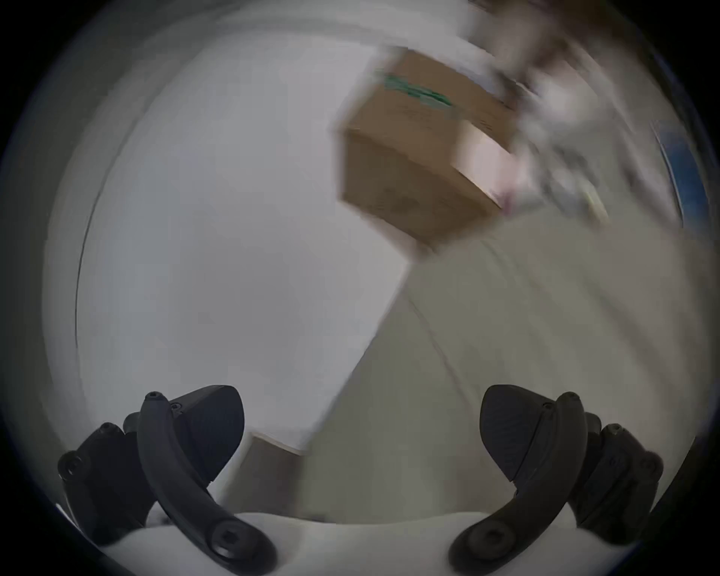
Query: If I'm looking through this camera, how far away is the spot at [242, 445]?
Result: 89.1 centimeters
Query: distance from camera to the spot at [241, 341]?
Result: 106.7 centimeters
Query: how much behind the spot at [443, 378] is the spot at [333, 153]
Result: 56.3 centimeters
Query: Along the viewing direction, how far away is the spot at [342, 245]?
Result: 107.9 centimeters
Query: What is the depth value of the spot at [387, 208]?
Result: 92.2 centimeters
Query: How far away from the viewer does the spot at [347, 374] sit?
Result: 113.8 centimeters
